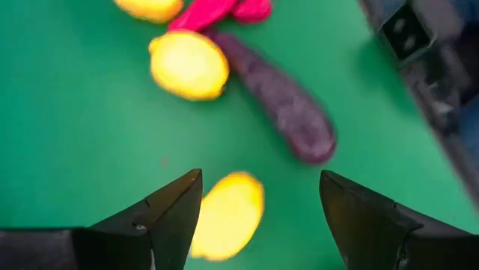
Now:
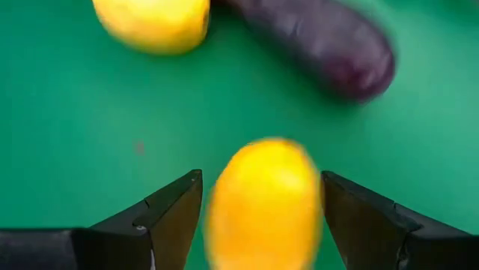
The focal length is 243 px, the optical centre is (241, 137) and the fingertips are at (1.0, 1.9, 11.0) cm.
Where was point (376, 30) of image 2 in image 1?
[328, 123]
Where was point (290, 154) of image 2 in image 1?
[254, 193]
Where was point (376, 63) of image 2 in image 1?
[324, 144]
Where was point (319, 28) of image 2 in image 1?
[292, 115]
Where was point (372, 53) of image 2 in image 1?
[322, 138]
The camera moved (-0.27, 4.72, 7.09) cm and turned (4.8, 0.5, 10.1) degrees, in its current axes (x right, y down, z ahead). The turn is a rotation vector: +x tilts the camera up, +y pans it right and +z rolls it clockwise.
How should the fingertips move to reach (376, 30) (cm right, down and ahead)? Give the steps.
In image 1: (328, 123)
Lens distortion: small
Corrected for the turn = (328, 123) rotated by (-4.8, -0.5, -10.1) degrees = (323, 129)
Disparity in y = 129 − 30 = 99 px
Pixels from centre = 129 − 137 = -8 px
Depth = (focal length × move down − pixels from centre × move ahead) ÷ disparity = (243 × 4.72 − (-8) × 7.09) ÷ 99 = (1146.96 − (-56.72)) ÷ 99 = 1203.68 ÷ 99 = 12.2 cm
Right of the camera = (x − centre x) × depth ÷ focal length = (376 − 241) × 12.2 ÷ 243 = 6.8 cm
Down from the camera = (y − centre y) × depth ÷ focal length = (30 − 137) × 12.2 ÷ 243 = -5.4 cm
Offset = (right, down, depth) − fingertips = (6.8, -5.4, 12.2) − (1.0, 1.9, 11.0) = (5.8, -7.3, 1.2) cm
If I closed now, would that point be between the fingertips? no
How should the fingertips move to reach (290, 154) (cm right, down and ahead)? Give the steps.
In image 1: (254, 193)
Lens distortion: small
Corrected for the turn = (254, 193) rotated by (-4.8, -0.5, -10.1) degrees = (264, 212)
Disparity in y = 212 − 154 = 58 px
Pixels from centre = 212 − 137 = 75 px
Depth = (focal length × move down − pixels from centre × move ahead) ÷ disparity = (243 × 4.72 − 75 × 7.09) ÷ 58 = (1146.96 − 531.75) ÷ 58 = 615.21 ÷ 58 = 10.6 cm
Right of the camera = (x − centre x) × depth ÷ focal length = (290 − 241) × 10.6 ÷ 243 = 2.1 cm
Down from the camera = (y − centre y) × depth ÷ focal length = (154 − 137) × 10.6 ÷ 243 = 0.7 cm
Offset = (right, down, depth) − fingertips = (2.1, 0.7, 10.6) − (1.0, 1.9, 11.0) = (1.1, -1.2, -0.4) cm
If I closed now, would that point be between the fingertips? maybe
